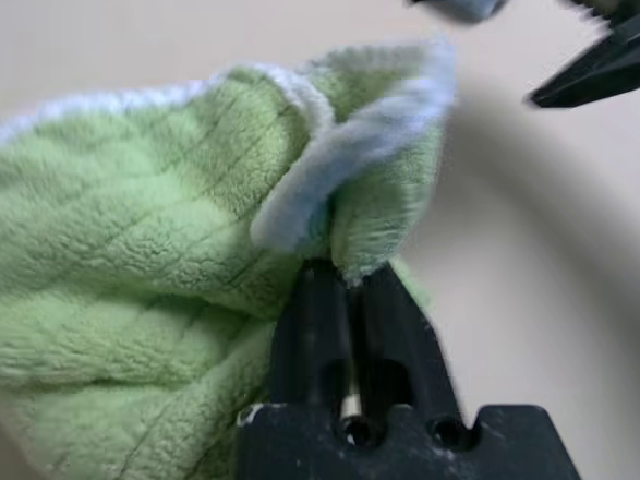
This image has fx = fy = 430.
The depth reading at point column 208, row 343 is 12 centimetres.
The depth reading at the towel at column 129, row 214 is 12 centimetres.
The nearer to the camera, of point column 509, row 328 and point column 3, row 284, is point column 3, row 284.
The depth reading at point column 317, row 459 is 6 centimetres.
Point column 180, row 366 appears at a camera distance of 12 centimetres.
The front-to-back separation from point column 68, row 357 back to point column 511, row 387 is 7 centimetres.
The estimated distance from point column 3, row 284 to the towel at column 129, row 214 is 4 centimetres.
